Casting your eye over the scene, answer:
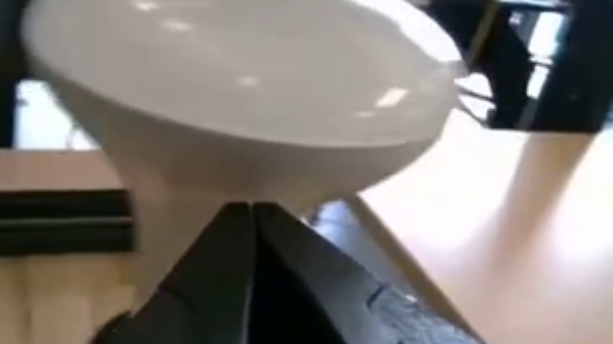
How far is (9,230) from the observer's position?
0.518 m

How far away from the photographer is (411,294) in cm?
67.0

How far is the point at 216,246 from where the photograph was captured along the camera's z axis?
0.087m

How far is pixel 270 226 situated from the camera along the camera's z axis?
0.095m

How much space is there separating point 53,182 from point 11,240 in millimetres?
110

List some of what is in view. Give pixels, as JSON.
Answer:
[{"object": "bulb", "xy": [230, 75]}]

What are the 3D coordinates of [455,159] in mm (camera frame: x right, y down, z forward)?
(195, -19, 932)

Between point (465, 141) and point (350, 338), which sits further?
point (465, 141)

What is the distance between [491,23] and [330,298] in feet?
7.467

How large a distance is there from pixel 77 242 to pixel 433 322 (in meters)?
0.513

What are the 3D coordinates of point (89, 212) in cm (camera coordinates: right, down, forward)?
(-19.4, 3.7, 56.8)

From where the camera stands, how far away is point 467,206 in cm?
81.8

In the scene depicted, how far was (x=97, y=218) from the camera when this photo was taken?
1.844 ft

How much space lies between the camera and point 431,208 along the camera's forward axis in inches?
31.17

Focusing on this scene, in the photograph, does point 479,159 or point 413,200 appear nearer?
point 413,200

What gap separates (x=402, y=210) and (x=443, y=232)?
0.049 metres

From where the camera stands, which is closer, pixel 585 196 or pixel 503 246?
pixel 503 246

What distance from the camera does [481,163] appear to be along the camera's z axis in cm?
93.6
